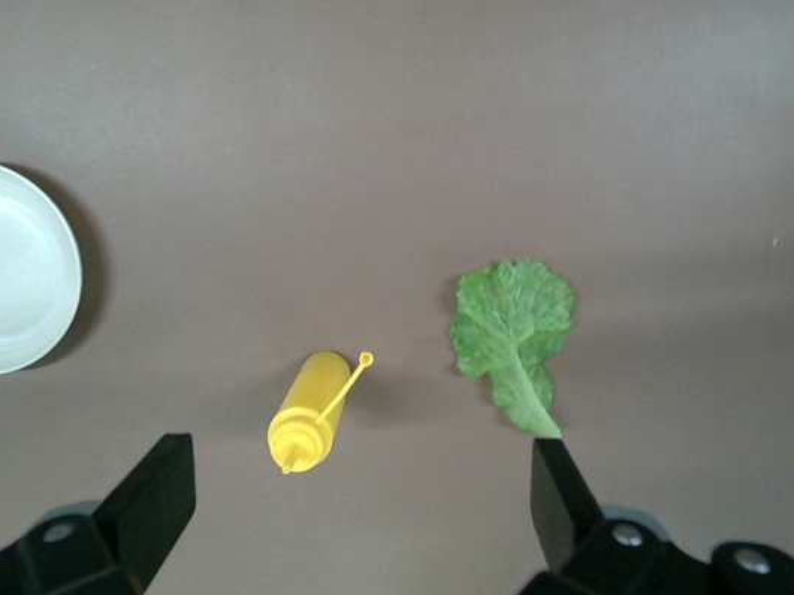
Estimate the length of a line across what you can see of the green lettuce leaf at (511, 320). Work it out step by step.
Actual span: about 13.7 cm
Edges: (502, 406), (518, 262)
Span in pixels = sqrt((518 - 502)^2 + (406 - 262)^2) = 145 px
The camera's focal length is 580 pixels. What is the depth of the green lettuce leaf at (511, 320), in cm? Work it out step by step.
Distance = focal length * actual span / span in pixels = 580 * 13.7 / 145 = 54.8 cm
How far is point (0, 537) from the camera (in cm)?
57.8
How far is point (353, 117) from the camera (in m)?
0.525
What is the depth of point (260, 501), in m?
0.574
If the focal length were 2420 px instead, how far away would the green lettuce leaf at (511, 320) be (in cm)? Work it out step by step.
Distance = focal length * actual span / span in pixels = 2420 * 13.7 / 145 = 228.6 cm
